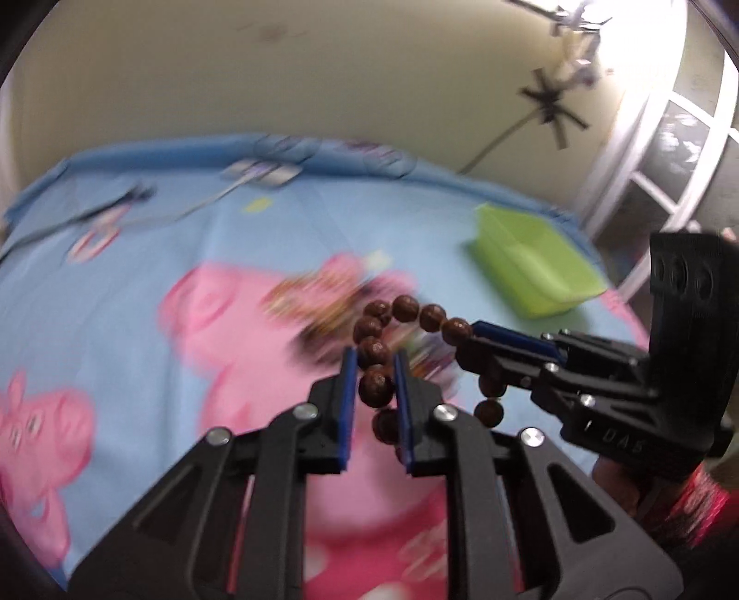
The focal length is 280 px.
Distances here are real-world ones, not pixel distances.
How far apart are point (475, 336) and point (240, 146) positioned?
0.374 meters

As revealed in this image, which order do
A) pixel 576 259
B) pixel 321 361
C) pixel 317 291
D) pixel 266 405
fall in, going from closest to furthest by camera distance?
1. pixel 266 405
2. pixel 321 361
3. pixel 317 291
4. pixel 576 259

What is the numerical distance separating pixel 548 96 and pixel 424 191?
32.9 cm

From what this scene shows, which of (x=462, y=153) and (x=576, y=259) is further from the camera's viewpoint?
(x=462, y=153)

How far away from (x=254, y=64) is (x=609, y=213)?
815mm

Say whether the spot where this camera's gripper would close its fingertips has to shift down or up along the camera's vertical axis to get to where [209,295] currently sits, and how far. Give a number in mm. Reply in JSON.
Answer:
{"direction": "up", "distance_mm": 34}

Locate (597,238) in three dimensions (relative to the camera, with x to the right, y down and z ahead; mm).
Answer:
(602, -148, 581)

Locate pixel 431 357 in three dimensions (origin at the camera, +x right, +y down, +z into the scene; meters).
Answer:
(0.042, 0.046, 0.201)

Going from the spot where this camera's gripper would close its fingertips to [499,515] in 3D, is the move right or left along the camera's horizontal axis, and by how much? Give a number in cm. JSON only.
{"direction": "right", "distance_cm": 2.6}

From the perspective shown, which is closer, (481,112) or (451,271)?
(451,271)

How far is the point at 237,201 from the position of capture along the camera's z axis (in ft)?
0.941

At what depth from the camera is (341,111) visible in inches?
13.64

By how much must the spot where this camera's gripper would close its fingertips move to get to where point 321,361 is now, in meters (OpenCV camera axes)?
(-0.035, 0.011, 0.056)

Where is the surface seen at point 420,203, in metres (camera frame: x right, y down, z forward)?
(0.067, -0.131, 0.395)

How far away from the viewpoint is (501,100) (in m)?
0.369

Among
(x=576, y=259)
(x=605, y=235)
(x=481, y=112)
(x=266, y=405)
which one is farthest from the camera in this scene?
(x=605, y=235)

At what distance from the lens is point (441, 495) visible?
140mm

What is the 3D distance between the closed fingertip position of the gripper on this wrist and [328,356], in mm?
67

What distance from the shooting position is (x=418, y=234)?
1.097 feet

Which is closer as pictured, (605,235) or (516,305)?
(516,305)

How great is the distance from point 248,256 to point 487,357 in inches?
8.14

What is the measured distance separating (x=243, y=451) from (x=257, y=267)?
0.186 m

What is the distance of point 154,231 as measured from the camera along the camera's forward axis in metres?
0.220

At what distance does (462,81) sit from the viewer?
338mm

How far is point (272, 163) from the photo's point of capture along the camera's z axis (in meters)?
0.353

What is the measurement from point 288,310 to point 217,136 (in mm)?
299

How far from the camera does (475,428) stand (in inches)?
2.76
